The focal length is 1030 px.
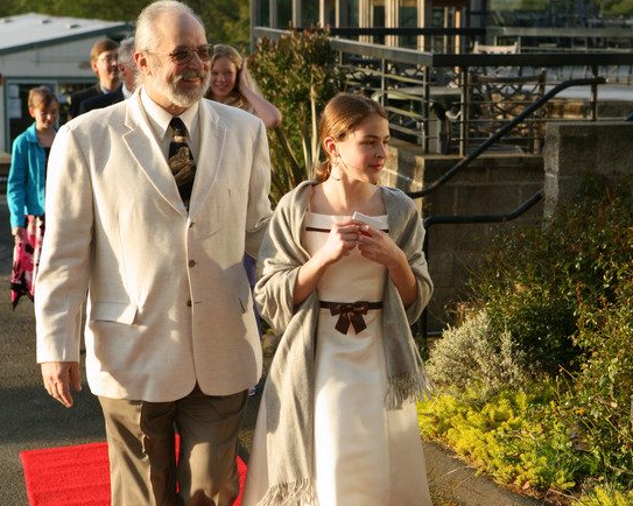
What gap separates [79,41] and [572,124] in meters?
20.4

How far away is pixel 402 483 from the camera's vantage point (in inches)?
149

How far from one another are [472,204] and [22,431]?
4.00m

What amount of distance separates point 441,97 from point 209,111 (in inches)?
248

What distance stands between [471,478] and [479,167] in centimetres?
374

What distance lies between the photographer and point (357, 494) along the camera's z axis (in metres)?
3.68

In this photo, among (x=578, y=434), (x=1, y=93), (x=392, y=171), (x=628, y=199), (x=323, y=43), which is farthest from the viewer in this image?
(x=1, y=93)

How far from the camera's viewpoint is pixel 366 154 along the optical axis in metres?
3.61

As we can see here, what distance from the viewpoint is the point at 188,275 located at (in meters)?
3.75

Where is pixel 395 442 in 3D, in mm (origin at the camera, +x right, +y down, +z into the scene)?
(292, 697, 3791)

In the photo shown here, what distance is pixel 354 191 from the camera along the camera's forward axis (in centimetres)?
380

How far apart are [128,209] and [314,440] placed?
42.0 inches

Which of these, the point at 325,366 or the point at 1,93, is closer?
the point at 325,366

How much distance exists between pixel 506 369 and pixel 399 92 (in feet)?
13.9

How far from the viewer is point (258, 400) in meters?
6.77

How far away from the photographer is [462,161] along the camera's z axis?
8074 millimetres

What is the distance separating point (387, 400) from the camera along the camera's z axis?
3.71m

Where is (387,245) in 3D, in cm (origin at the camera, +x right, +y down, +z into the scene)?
(25, -3, 356)

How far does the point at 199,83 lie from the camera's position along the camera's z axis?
146 inches

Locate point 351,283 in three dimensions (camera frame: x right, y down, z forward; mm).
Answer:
(127, 112, 3750)

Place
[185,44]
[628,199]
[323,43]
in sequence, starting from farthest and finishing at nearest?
[323,43], [628,199], [185,44]

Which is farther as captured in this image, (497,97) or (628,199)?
(497,97)

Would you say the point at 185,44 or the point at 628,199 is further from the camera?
the point at 628,199
